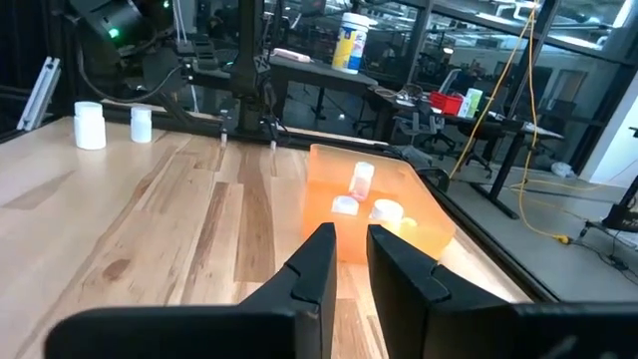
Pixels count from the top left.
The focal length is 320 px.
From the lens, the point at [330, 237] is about 0.3 feet away.
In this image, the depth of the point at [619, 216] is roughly 9.4 feet.
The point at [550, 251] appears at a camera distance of 8.0 feet.
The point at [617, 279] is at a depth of 7.4 feet.
